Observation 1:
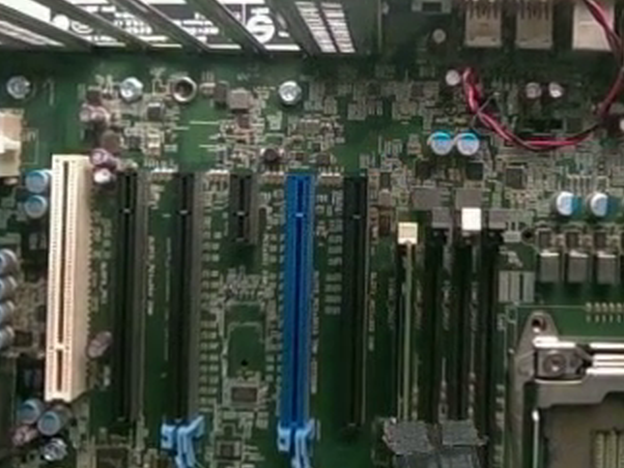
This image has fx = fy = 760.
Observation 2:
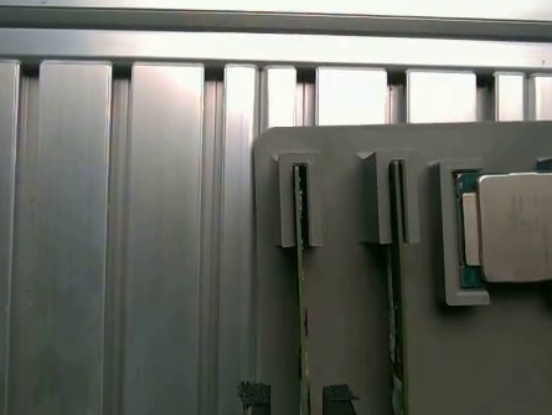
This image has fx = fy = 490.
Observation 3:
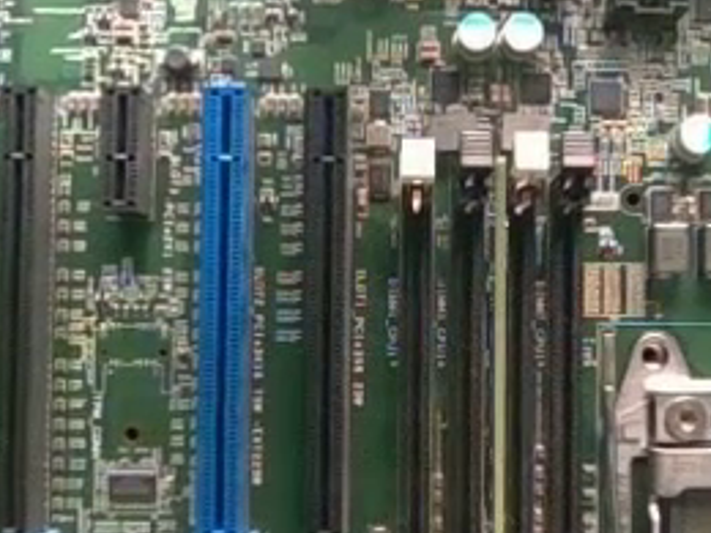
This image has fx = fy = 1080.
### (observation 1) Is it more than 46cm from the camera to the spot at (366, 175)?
No

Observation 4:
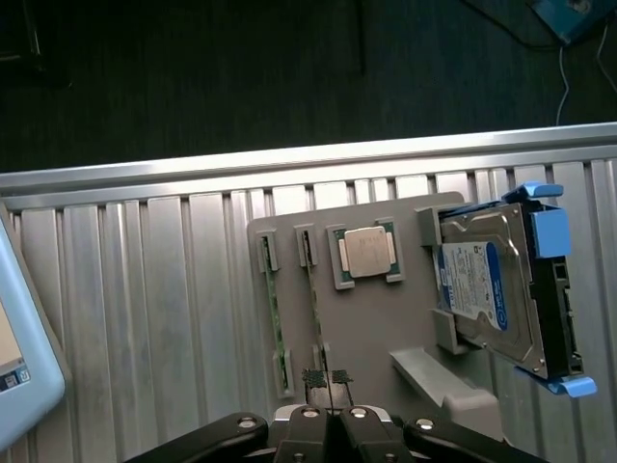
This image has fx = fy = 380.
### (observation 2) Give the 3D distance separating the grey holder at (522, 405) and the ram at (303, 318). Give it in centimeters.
10.2cm

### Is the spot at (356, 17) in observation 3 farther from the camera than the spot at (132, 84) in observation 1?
No

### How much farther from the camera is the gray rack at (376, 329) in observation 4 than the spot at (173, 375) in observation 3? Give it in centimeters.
12.7cm

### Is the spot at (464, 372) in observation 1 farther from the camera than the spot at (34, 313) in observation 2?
Yes

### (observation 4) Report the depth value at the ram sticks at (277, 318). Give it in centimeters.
33.9cm

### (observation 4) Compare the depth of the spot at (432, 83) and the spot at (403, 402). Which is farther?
The spot at (432, 83)

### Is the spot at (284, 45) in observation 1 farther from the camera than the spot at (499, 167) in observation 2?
Yes

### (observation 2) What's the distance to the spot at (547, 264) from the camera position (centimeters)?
19.0cm

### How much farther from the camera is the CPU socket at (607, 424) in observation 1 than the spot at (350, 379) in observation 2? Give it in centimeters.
8.0cm

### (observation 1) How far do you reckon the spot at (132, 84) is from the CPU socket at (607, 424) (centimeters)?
21.6cm

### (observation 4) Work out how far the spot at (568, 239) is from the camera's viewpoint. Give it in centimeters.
20.7cm

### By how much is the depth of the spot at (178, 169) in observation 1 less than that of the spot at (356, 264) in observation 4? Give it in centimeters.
5.3cm

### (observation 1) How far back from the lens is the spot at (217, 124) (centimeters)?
28.5cm

